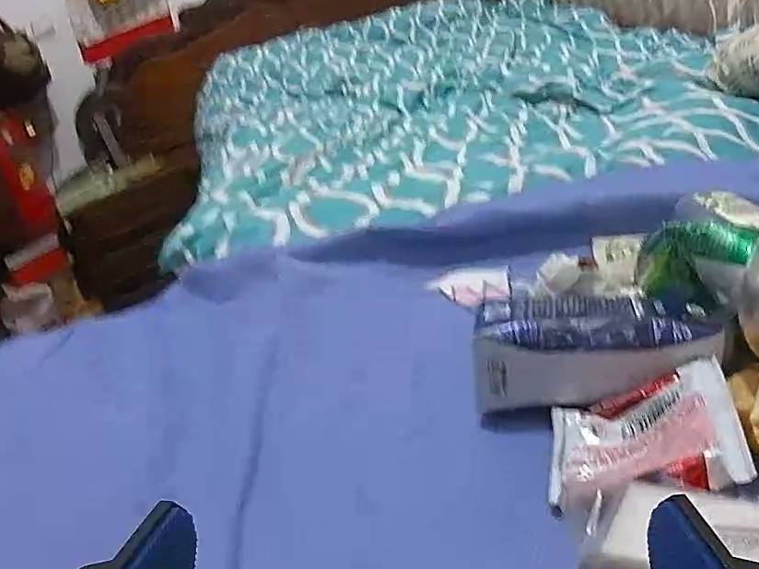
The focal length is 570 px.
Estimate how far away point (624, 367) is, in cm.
25.3
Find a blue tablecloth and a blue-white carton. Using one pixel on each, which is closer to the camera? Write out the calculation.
Blue tablecloth: at (350, 397), depth: about 32.6 cm
Blue-white carton: at (580, 351), depth: about 25.4 cm
Compare the depths: 25.4 < 32.6
Answer: blue-white carton
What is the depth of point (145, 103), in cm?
173.5
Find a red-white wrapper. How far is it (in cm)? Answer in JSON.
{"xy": [645, 445], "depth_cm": 22.9}
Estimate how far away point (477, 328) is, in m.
0.27
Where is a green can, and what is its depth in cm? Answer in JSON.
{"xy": [709, 259], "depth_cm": 24.6}
